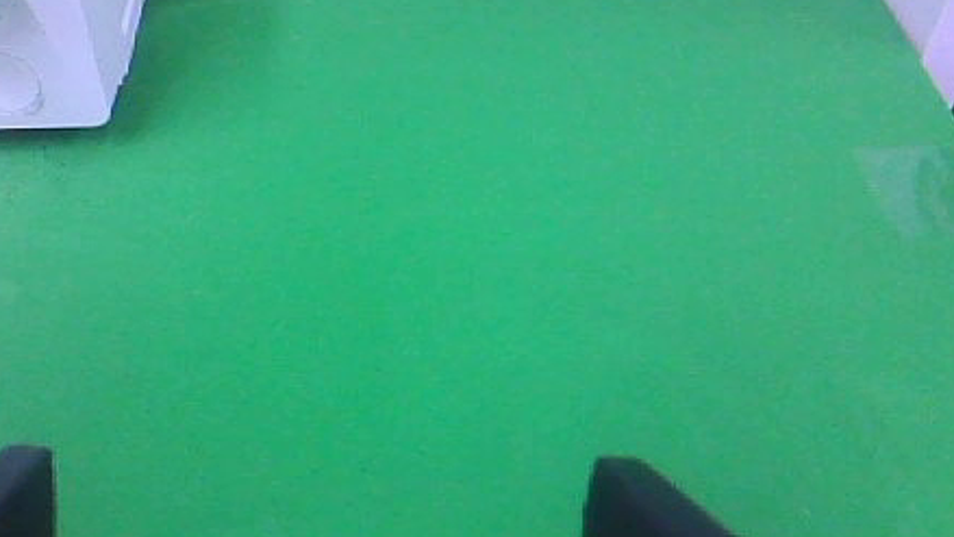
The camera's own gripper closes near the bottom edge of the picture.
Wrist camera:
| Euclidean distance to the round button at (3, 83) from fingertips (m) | 0.420 |
